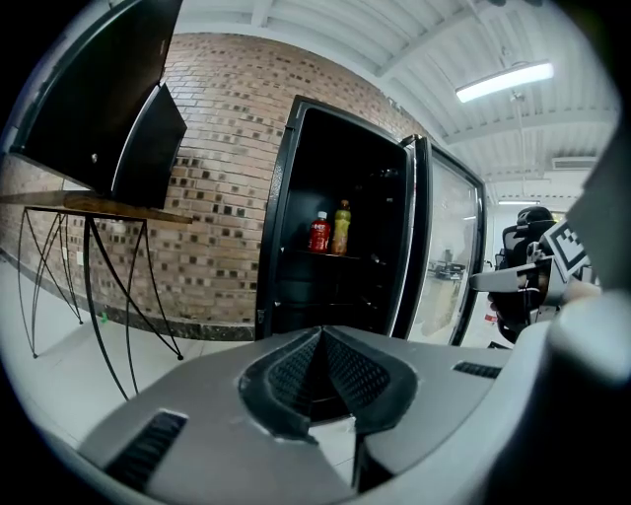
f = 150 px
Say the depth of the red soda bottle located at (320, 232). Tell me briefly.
I'd estimate 499 mm.
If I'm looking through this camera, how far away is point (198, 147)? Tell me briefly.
Looks like 641 mm.
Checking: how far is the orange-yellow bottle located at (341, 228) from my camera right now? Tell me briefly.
Approximately 560 mm.
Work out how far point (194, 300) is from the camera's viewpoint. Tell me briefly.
Close to 739 mm.
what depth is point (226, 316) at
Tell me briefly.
Around 818 mm.
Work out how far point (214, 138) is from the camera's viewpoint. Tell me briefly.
Roughly 666 mm from the viewpoint.
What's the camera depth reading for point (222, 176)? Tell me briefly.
Estimated at 725 mm.
